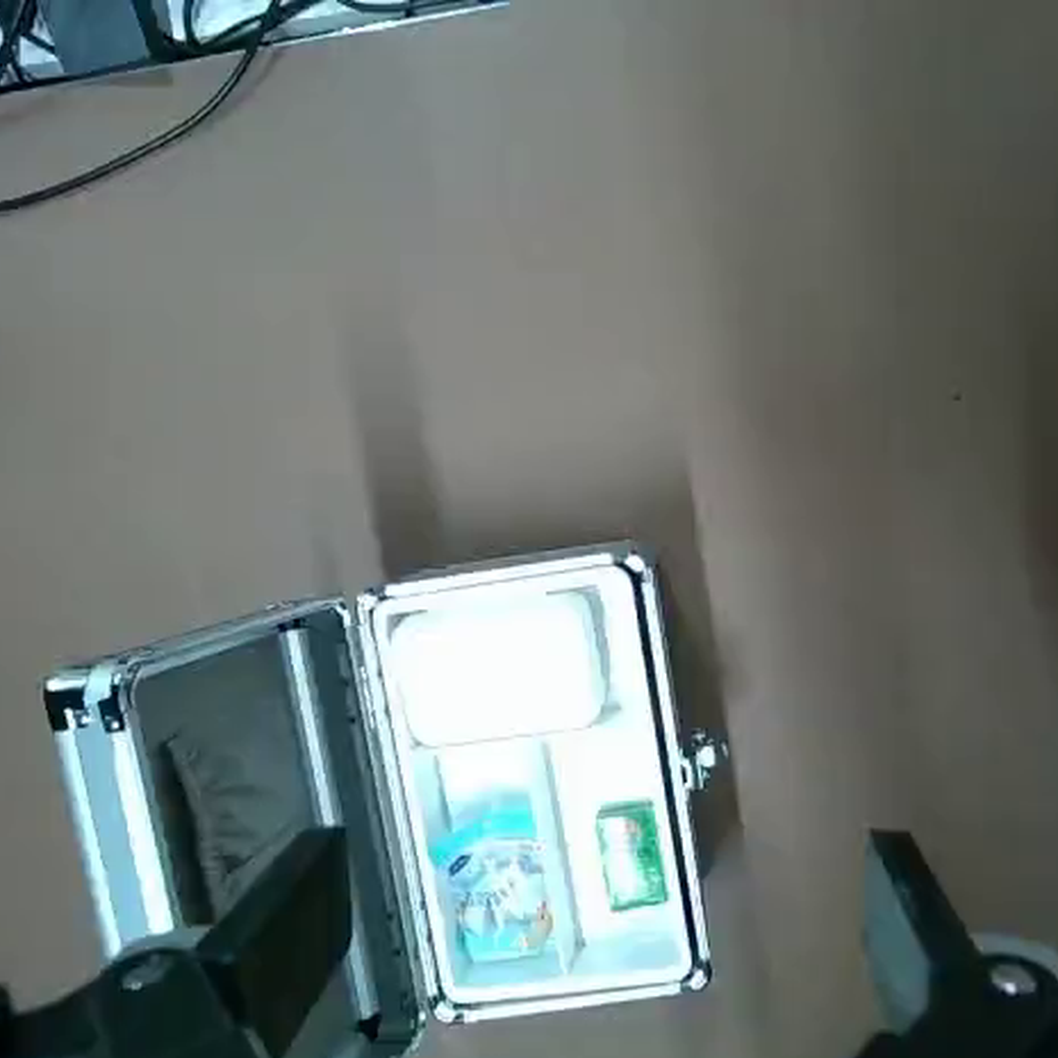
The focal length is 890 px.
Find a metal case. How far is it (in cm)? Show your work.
Location: (340, 681)
Endpoints: (342, 602), (442, 1020)
Apparent size = sqrt((442 - 342)**2 + (1020 - 602)**2) = 430 px
Real size ~ 24.4 cm
Depth = focal length * real size / apparent size = 890 * 24.4 / 430 = 50.5 cm
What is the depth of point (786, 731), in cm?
60.2
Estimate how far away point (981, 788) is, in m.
0.60
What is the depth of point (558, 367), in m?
0.58
